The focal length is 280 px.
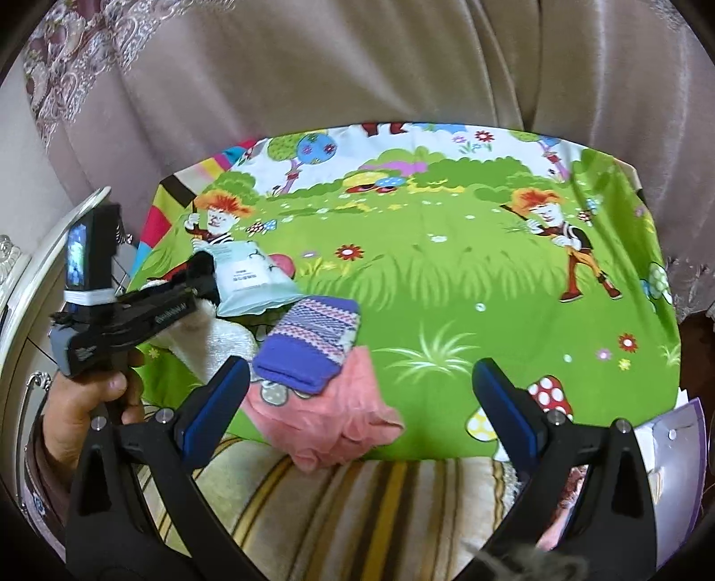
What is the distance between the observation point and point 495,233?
36.2 centimetres

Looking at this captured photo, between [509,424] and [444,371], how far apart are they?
0.591ft

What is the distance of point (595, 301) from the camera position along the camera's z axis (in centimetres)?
25.5

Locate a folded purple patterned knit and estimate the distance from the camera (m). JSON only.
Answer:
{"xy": [313, 340], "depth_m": 0.236}

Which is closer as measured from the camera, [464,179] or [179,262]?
[179,262]

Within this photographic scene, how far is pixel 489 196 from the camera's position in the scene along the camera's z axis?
0.43 metres

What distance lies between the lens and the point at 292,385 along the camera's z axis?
203mm

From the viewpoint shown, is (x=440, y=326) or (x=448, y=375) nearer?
(x=448, y=375)

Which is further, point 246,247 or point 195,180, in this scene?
point 195,180

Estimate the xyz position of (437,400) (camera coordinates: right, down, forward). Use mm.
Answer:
(70, 112, 230)

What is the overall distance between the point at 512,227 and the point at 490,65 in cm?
35.4

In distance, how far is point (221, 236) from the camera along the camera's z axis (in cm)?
45.6

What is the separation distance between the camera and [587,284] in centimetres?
27.3

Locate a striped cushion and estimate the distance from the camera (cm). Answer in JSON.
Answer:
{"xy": [340, 505], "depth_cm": 13.7}

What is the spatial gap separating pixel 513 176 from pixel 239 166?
2.006 feet

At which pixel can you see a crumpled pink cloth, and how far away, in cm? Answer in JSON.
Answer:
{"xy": [331, 416], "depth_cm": 19.3}

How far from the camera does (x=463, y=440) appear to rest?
0.20 meters

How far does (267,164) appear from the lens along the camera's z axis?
0.60 meters

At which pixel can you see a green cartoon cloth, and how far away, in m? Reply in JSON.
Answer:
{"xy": [447, 277], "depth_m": 0.322}

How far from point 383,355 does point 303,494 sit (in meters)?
0.16

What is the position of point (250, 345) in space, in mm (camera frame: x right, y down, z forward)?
(-103, 62, 236)
